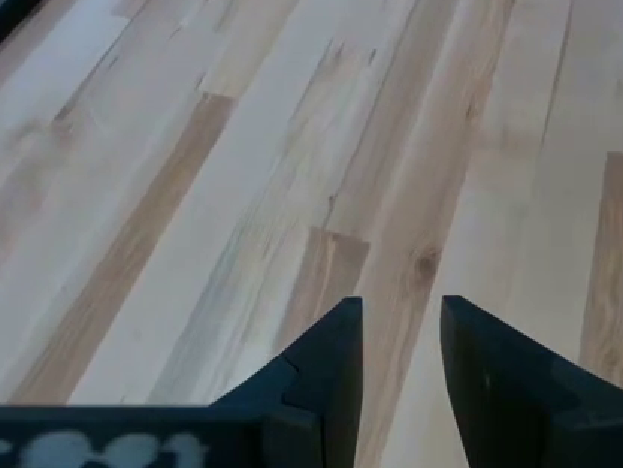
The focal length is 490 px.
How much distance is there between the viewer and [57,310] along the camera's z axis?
0.311 metres

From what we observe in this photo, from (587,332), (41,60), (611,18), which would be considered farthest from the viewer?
(41,60)

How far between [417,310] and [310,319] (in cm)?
6.3

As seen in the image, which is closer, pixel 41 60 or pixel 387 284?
pixel 387 284

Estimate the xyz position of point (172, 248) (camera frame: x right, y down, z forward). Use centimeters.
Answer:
(-8.8, 1.0, 32.0)

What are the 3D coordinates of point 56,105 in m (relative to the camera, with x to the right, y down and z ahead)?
(-0.195, -0.099, 0.392)

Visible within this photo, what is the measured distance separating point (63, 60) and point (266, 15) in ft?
0.555

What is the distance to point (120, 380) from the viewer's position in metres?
0.285

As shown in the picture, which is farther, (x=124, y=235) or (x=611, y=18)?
(x=611, y=18)

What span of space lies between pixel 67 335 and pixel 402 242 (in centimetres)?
20.8

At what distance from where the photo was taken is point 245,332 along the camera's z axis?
287mm

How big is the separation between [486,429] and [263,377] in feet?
0.125

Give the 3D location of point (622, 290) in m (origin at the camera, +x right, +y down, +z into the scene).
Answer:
(0.182, 0.033, 0.265)

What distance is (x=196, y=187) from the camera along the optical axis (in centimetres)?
33.9

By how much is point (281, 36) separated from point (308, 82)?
0.057 metres

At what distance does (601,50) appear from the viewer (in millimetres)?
349

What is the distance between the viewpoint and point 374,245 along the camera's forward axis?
0.301 metres

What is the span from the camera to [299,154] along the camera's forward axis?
341 millimetres

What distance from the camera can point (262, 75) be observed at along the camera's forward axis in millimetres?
380

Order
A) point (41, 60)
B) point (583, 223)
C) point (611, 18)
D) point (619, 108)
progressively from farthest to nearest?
point (41, 60) > point (611, 18) > point (619, 108) > point (583, 223)

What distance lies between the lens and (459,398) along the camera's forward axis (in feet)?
0.293

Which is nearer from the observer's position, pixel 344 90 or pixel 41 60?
pixel 344 90

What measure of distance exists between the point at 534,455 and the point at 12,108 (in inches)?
17.41
